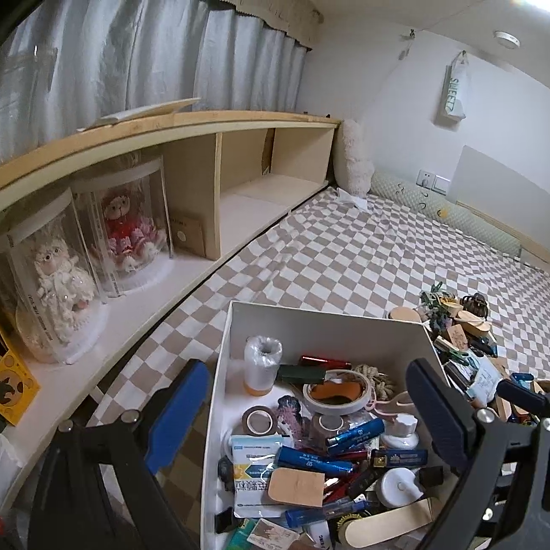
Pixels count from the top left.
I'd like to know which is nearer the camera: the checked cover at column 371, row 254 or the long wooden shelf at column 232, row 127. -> The long wooden shelf
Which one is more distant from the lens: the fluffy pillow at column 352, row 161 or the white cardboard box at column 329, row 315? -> The fluffy pillow
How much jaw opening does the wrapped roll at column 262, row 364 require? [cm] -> 4.1 centimetres
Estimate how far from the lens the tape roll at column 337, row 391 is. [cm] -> 31.5 centimetres
